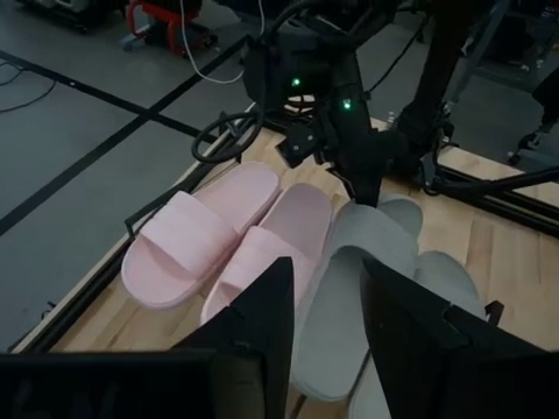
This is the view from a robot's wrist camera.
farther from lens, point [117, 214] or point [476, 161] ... point [117, 214]
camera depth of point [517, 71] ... 114.1 inches
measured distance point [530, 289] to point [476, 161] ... 13.5 inches
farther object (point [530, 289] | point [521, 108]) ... point [521, 108]
